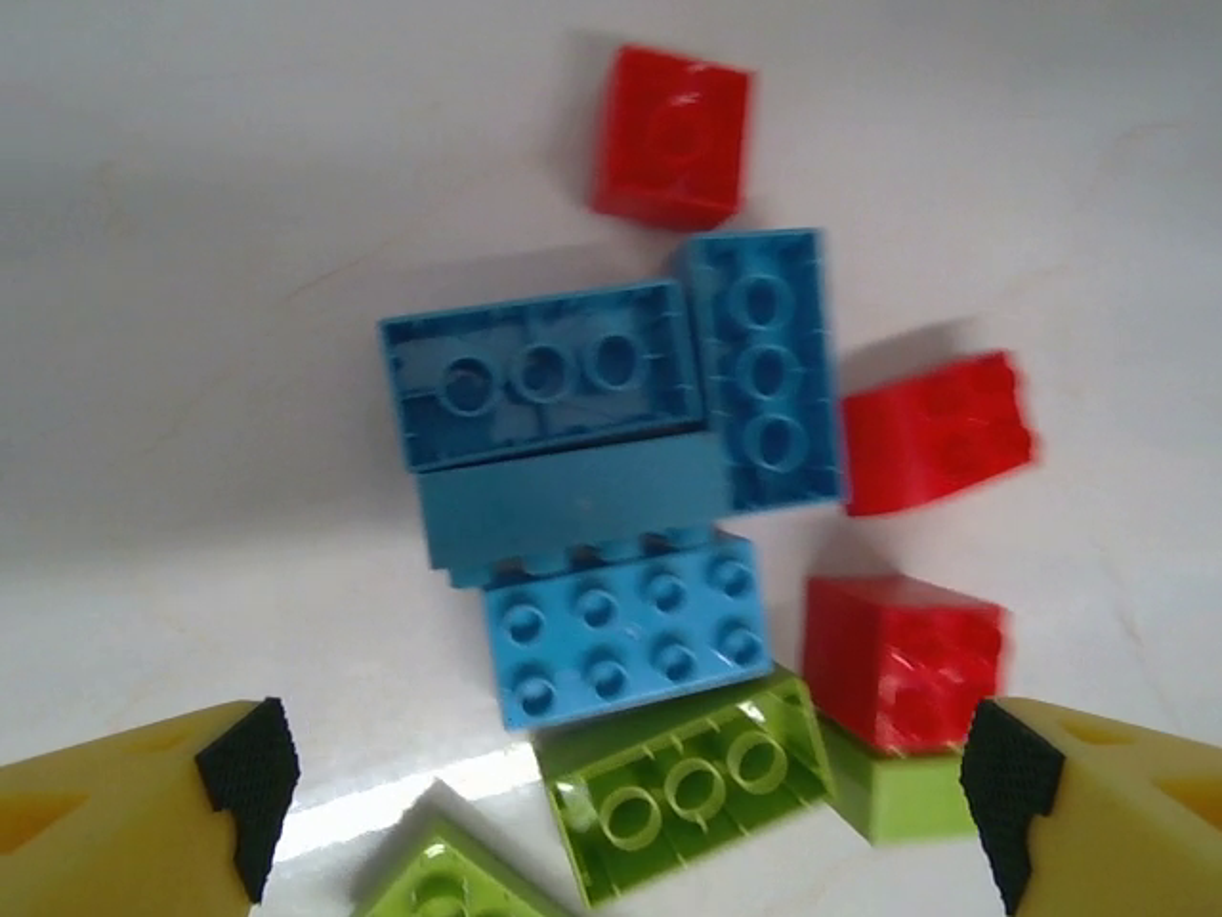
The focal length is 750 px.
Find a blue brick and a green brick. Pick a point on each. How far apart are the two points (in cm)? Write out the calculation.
Blue brick: at (545, 373), depth ≈ 16.1 cm
Green brick: at (659, 784), depth ≈ 17.2 cm
Offset across the image ≈ 9.7 cm
Depth offset = 17.2 − 16.1 = 1.1 cm
Straight-line distance = √(offset across the image² + depth offset²) = √(9.7² + 1.1²) = 9.8 cm
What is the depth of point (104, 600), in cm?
15.9
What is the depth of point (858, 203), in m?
0.200
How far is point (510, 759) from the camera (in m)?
0.181
